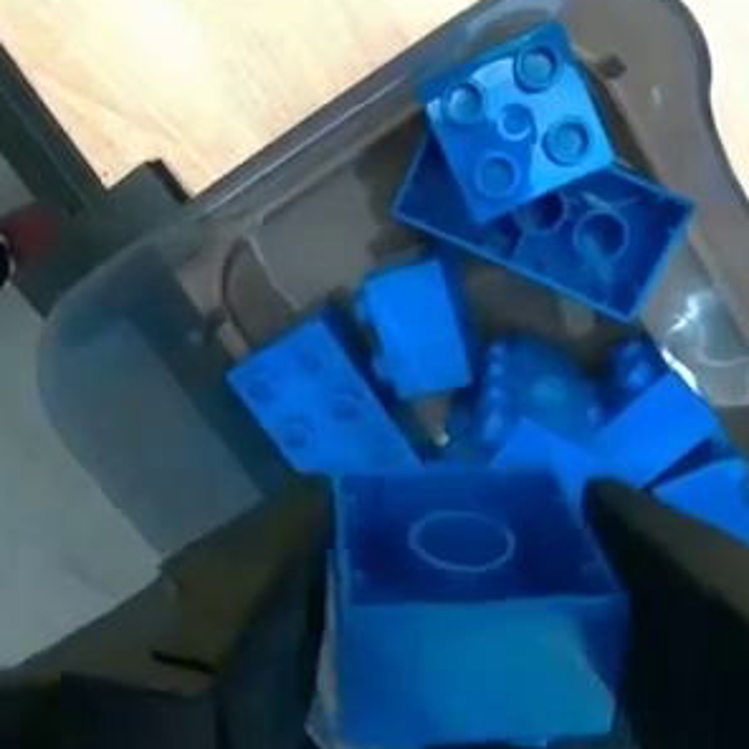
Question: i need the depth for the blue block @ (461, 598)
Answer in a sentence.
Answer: The depth of the blue block @ (461, 598) is 8.6 cm.

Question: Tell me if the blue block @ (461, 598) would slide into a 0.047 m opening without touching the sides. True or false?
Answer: True.

